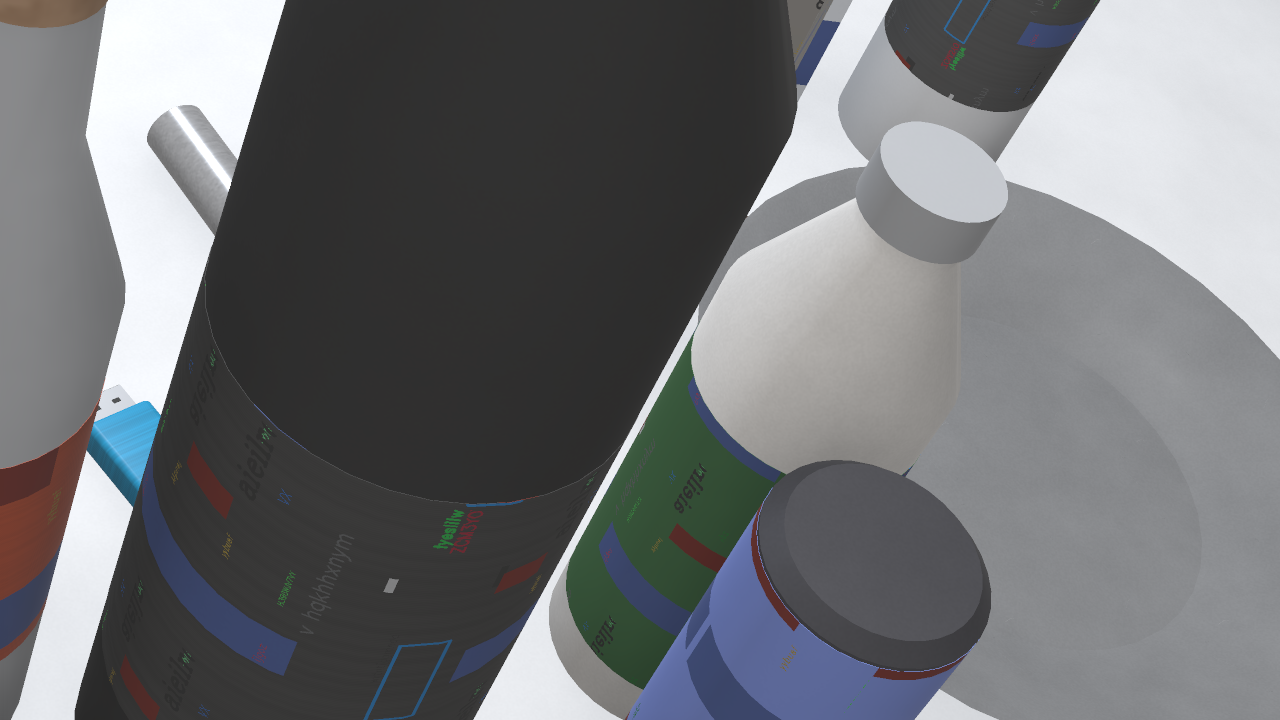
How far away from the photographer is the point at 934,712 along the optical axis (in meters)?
0.607

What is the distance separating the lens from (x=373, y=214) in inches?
13.78

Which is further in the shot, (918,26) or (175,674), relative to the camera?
(918,26)

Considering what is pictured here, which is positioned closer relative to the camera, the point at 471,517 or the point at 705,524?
the point at 471,517

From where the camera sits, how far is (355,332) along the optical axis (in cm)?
36.7

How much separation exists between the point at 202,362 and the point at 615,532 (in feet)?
0.530

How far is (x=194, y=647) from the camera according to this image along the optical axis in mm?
442

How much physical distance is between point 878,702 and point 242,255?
162mm

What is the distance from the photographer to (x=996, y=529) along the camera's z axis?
0.657 metres

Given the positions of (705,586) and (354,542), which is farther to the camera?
(705,586)

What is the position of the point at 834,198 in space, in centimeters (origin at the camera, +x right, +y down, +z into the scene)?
(6.3, -5.2, 70.6)

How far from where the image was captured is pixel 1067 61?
84.5 centimetres

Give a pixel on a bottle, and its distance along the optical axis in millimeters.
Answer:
[781,396], 482 millimeters

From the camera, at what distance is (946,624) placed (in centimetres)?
44.5

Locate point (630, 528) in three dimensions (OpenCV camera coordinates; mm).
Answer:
(-2, 41, 535)

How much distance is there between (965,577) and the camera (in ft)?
1.495

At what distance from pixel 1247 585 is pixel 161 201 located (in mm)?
348

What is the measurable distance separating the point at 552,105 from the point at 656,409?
0.662ft
